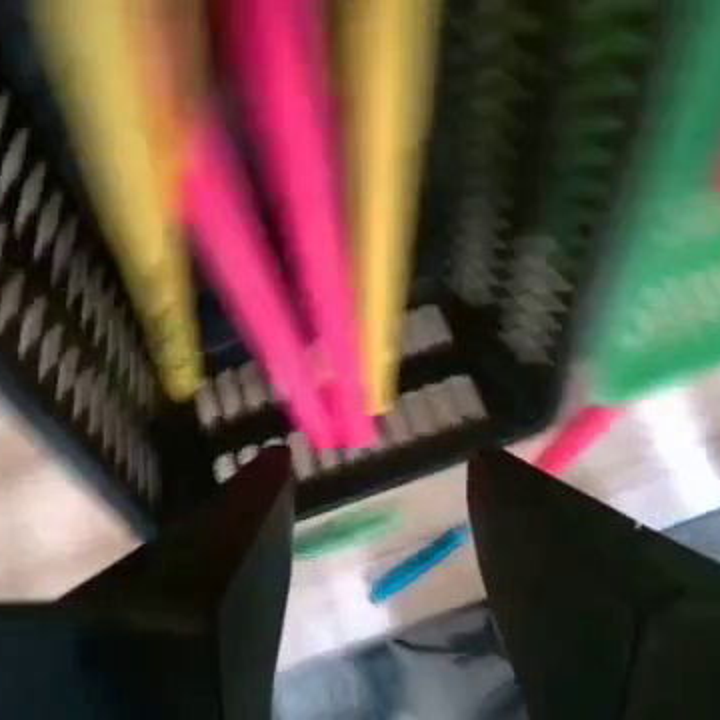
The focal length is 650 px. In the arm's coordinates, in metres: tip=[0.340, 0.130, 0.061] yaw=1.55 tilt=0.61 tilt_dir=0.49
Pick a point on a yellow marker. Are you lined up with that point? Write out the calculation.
Yellow marker: at (383, 183)
Where the gripper would land if lowered vertically: (299, 285)
Gap right in the image ≈ 0.020 m
Gap up in the image ≈ 0.019 m
Image right, in the arm's axes = (cos(yaw), sin(yaw)) = (cos(1.55), sin(1.55)) = (0.021, 1.000)
Image up, in the arm's axes = (-sin(yaw), cos(yaw)) = (-1.000, 0.021)
Move = gap right × image right + gap up × image up = 0.020 × (0.021, 1.000) + 0.019 × (-1.000, 0.021) = (-0.019, 0.020) m
New position = tip + move = (0.340, 0.130) + (-0.019, 0.020) = (0.321, 0.150) m
Length of the move = √((-0.019)² + 0.020²) = 0.028 m
Lined up (within 0.02 m)? 0.028 ≥ 0.02, so no
